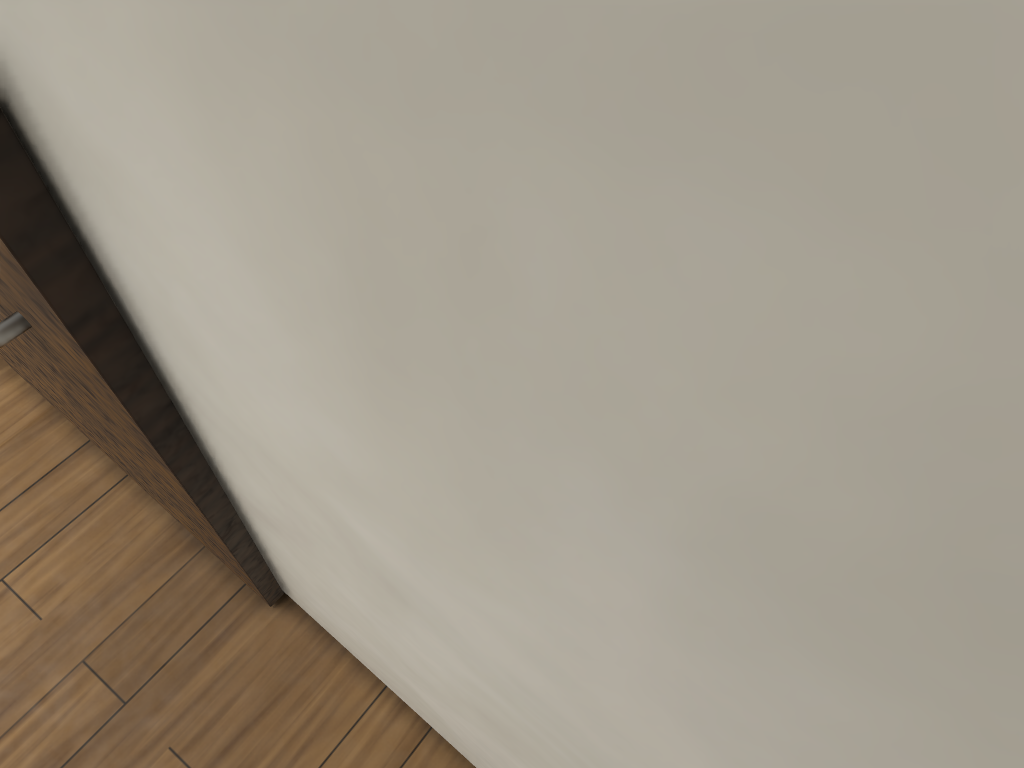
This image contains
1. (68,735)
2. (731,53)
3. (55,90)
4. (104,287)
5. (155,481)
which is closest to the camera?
(731,53)

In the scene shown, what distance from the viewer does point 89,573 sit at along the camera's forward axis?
1.570 m

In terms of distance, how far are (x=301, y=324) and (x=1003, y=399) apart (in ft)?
0.911

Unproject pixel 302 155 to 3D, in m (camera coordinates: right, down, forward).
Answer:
(-0.066, -0.072, 0.224)

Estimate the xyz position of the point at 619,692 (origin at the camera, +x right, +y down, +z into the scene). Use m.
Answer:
(0.062, 0.178, 0.412)

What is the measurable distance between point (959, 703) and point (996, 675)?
25 millimetres

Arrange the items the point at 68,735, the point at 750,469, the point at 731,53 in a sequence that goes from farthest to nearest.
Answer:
the point at 68,735
the point at 750,469
the point at 731,53

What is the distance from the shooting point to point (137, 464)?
45.20 inches

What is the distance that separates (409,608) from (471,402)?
46.6 centimetres

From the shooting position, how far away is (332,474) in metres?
0.501

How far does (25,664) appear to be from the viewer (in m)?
1.473

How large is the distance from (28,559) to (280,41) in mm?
1761

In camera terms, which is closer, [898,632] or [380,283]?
[898,632]

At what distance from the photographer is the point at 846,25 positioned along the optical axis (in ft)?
0.332

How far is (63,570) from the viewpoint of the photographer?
1.564 meters

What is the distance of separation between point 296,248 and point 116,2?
96 millimetres

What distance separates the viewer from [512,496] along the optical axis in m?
0.309

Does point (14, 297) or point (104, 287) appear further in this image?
point (14, 297)

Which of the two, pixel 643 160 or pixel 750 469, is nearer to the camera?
pixel 643 160

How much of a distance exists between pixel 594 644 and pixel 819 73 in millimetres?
328

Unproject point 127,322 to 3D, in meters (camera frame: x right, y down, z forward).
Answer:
(-0.325, -0.052, 0.605)

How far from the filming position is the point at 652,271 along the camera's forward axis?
0.160 m

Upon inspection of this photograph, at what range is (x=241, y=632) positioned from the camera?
1568 mm
